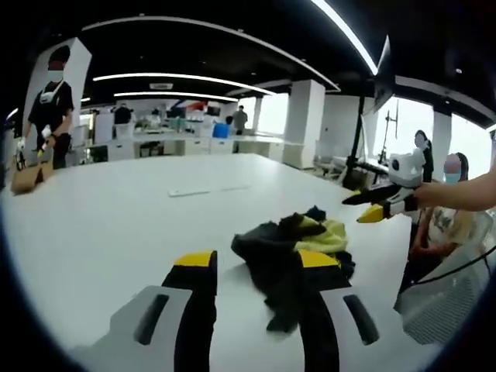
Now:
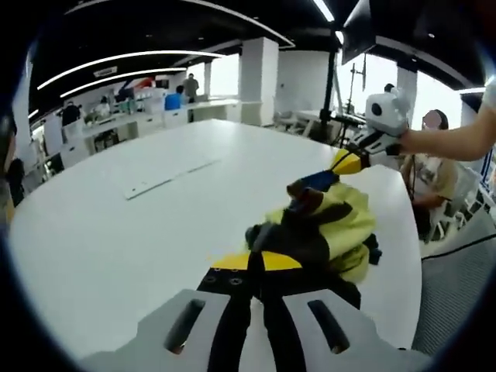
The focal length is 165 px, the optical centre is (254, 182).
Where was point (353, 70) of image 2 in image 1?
[387, 118]
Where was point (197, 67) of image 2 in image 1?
[248, 100]
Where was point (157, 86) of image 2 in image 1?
[209, 112]
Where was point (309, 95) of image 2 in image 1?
[350, 142]
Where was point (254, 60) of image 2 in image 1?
[301, 101]
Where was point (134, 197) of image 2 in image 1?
[176, 196]
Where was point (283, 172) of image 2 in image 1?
[297, 204]
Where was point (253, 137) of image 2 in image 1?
[284, 175]
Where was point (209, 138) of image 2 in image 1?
[246, 169]
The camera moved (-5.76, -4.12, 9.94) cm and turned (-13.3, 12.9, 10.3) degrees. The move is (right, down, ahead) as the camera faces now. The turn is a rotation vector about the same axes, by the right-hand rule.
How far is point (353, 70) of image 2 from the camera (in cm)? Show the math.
Same point in image 1: (387, 118)
Lens distortion: too large to triangulate
Depth ≈ 122.7 cm
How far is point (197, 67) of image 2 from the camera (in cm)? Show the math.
Same point in image 1: (248, 100)
Lens distortion: too large to triangulate
Depth ≈ 503.2 cm
